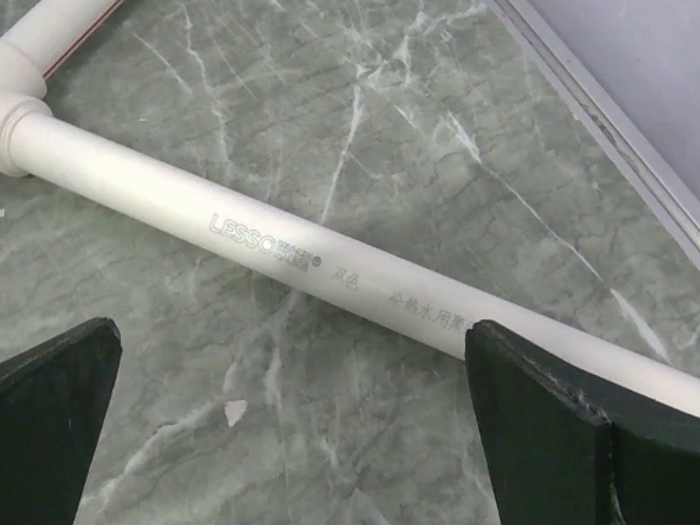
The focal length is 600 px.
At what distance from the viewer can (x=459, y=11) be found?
33.2cm

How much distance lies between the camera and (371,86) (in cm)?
29.8

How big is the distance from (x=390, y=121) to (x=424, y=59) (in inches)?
1.90

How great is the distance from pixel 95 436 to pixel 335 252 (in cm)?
10.7

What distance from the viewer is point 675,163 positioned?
0.315 meters

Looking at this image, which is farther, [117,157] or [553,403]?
[117,157]

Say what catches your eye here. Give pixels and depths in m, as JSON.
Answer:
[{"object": "floor", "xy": [271, 357], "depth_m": 0.223}]

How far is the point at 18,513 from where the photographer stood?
97 mm

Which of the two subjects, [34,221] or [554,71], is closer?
[34,221]

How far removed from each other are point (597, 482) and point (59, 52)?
0.931 ft

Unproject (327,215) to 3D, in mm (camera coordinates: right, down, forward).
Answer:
(-10, -20, 257)

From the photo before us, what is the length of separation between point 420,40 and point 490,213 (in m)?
0.112

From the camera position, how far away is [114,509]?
0.631 feet

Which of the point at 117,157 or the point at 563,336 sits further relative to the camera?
the point at 117,157

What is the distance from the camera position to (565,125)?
29.3 centimetres

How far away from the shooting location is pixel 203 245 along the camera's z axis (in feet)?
0.741

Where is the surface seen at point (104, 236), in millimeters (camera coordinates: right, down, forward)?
(-102, -11, 243)

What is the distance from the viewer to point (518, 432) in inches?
4.46
